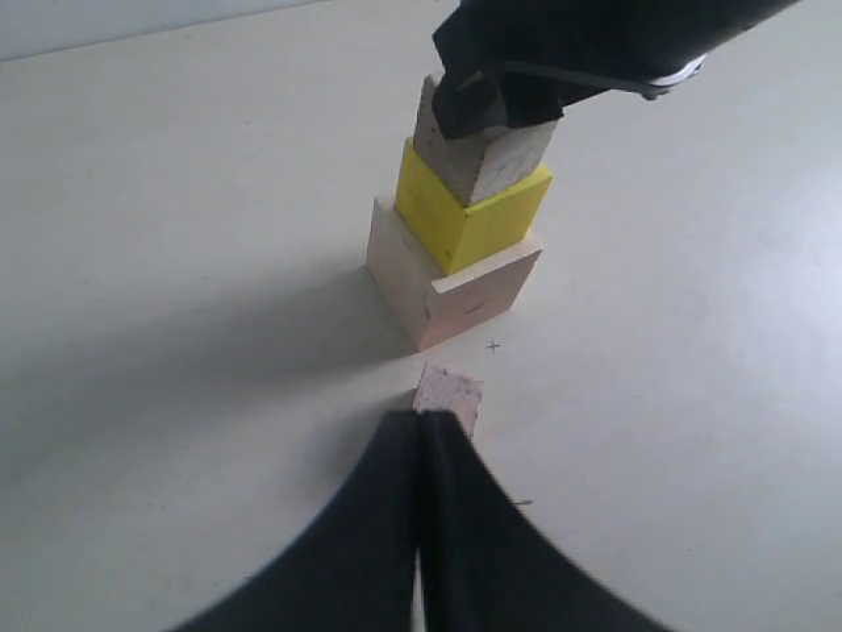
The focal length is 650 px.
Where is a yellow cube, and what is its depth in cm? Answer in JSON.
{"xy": [457, 233], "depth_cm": 35.1}
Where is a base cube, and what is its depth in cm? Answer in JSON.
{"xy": [437, 306], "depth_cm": 39.2}
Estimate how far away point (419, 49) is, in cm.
60.5
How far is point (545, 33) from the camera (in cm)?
22.0
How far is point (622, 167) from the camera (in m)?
0.563
